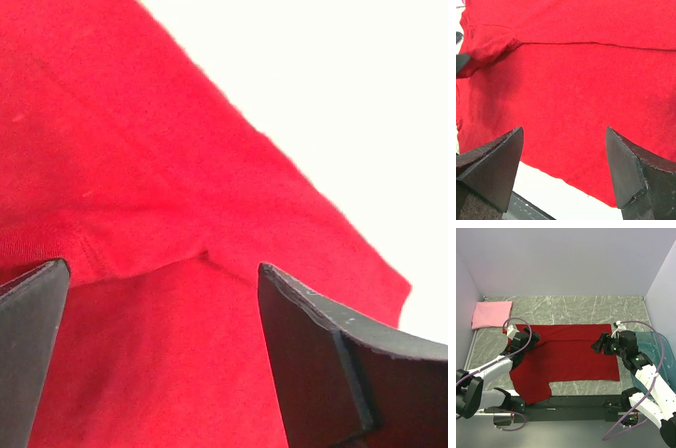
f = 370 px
For the next grasp on the sleeve at 149,266, shift left or shift right? -> left
How far forward along the gripper's axis does the sleeve at 149,266 sit relative to the gripper's fingertips? -> roughly 0.046 m
